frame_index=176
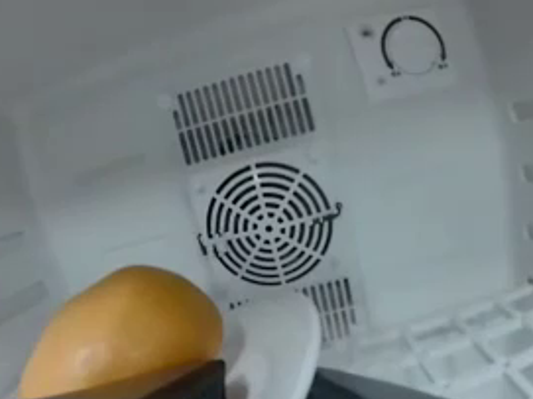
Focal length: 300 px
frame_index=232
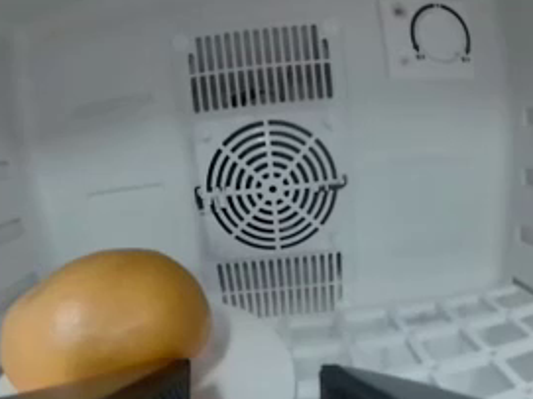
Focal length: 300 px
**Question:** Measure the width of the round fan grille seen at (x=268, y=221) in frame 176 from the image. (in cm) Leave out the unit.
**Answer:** 8.2

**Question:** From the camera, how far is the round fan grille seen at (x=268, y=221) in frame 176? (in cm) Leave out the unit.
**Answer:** 18.5

